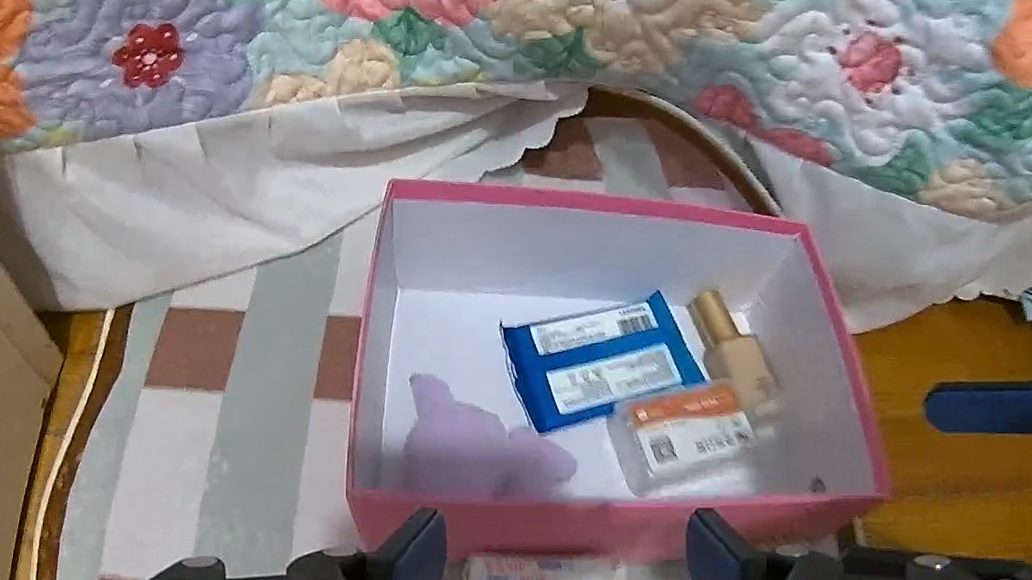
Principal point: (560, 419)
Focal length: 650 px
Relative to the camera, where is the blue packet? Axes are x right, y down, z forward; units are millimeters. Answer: (10, -4, 431)
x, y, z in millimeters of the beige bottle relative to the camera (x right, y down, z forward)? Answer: (123, -6, 436)
